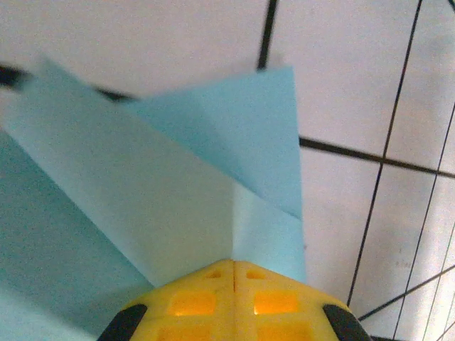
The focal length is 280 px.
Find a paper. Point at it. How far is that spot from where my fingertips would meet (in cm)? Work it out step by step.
Where the fingertips would meet: at (230, 274), depth ≈ 9.4 cm
Paper: at (166, 207), depth ≈ 7.5 cm
Forward = object depth − fingertip depth = 7.5 − 9.4 = -1.9 cm
Right of the fingertips ≈ -1.7 cm
Down from the fingertips ≈ -2.5 cm
Total distance = √(forward² + right² + down²) = √((-1.9)² + (-1.7)² + (-2.5)²) = 3.6 cm
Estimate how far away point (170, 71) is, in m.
0.069
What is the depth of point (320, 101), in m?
0.108
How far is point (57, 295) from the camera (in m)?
0.063
